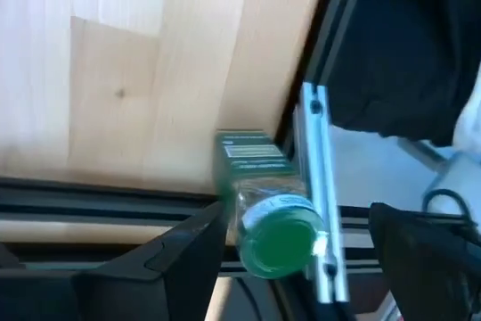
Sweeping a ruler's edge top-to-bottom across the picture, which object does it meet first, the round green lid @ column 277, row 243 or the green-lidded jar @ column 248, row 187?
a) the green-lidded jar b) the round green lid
a
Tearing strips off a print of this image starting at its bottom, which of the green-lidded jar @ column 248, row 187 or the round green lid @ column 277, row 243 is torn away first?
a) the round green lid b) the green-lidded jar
a
